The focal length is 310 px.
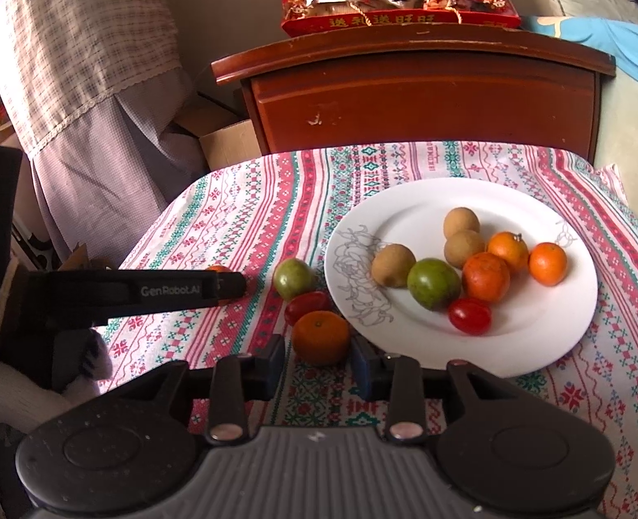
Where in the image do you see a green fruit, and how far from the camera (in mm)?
(294, 278), 203 mm

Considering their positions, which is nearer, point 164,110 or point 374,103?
point 374,103

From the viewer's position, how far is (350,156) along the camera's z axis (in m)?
0.329

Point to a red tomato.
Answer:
[308, 305]

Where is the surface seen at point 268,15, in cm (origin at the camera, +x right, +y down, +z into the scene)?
(-11.5, -57.2, 54.1)

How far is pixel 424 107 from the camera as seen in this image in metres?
0.290

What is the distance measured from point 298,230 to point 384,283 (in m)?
0.114

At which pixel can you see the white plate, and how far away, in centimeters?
(423, 199), 26.3 centimeters

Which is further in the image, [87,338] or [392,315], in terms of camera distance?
[392,315]

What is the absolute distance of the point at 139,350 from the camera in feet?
0.666

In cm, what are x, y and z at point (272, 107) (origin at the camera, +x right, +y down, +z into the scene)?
(-5.2, -17.2, 31.2)

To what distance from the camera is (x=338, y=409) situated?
0.483ft

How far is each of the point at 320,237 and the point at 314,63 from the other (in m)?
0.187

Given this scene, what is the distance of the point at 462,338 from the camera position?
154mm

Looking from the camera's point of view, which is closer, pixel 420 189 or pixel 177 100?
pixel 420 189

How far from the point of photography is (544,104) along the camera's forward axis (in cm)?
25.4

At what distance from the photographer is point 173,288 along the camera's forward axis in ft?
0.413

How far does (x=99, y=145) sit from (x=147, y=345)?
0.380 m

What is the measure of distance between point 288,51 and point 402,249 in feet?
0.753

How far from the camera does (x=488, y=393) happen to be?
0.069m
